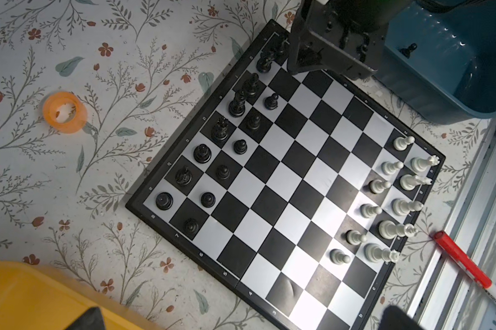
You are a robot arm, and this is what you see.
From which side should air be blown at the white chessman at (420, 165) to move it toward the photo's middle, left or right?
Right
Camera's-eye view: which sideways move, left or right, would risk hitting the white chessman?
Right
Suppose a robot must pull the yellow tray at (6, 306), not push it, so it ends up further off-centre in the image. Which side of the yellow tray at (6, 306) should the gripper hold, right or left?
Left
